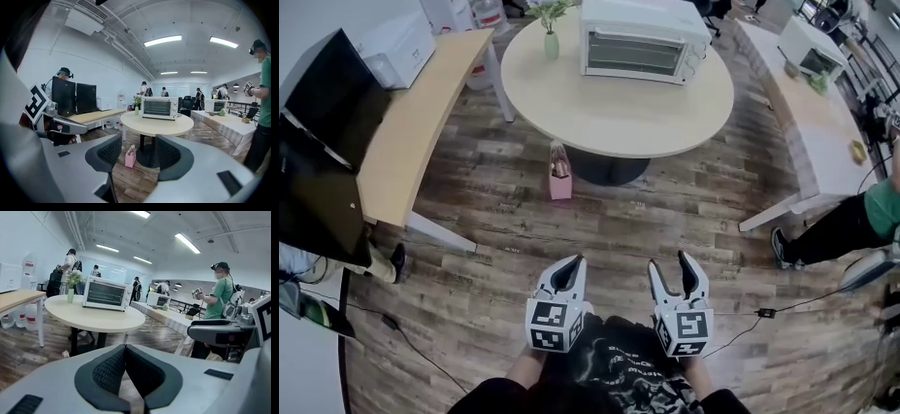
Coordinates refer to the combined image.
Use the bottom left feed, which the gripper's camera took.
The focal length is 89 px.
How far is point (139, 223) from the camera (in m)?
3.25
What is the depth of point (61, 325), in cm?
167.8
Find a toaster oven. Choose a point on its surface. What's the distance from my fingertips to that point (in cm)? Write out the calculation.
Where the fingertips would meet: pixel (131, 342), depth ≈ 11.0 cm
Toaster oven: pixel (107, 294), depth ≈ 82.4 cm
Forward = object depth - fingertip depth = 82.4 - 11.0 = 71.4 cm
Right of the fingertips ≈ -17.9 cm
Down from the fingertips ≈ -12.5 cm
Straight-line distance = sqrt(forward^2 + right^2 + down^2) = sqrt(71.4^2 + (-17.9)^2 + (-12.5)^2) = 74.7 cm
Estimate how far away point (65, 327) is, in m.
1.69
